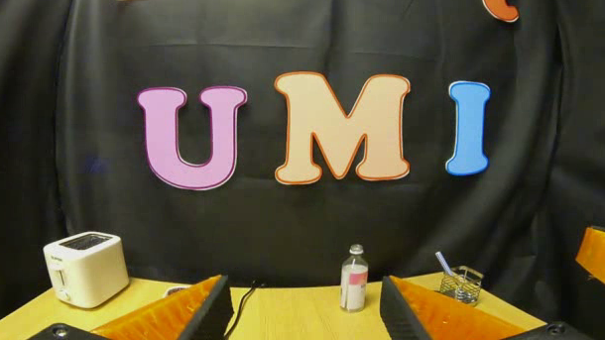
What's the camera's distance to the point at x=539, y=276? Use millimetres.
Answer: 825 mm
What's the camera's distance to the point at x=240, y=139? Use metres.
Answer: 0.765 m
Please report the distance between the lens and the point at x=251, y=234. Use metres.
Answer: 0.802 m
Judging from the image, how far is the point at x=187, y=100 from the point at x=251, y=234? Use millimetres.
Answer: 421 mm
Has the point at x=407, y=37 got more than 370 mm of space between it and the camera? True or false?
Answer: True
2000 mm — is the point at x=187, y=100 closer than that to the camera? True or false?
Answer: True
